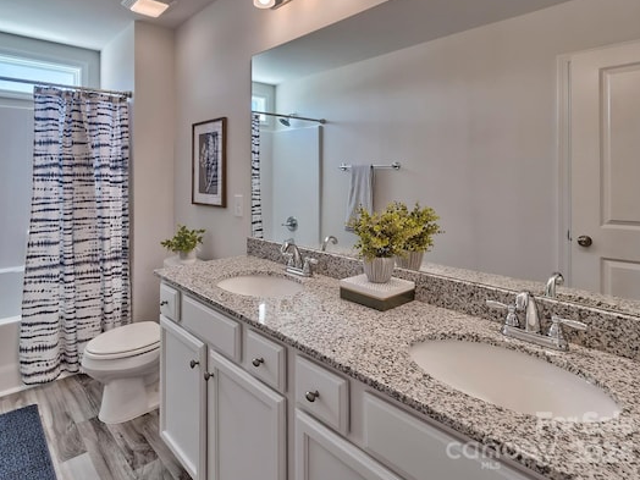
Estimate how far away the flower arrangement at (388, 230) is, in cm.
130.3
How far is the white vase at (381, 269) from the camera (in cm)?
130.0
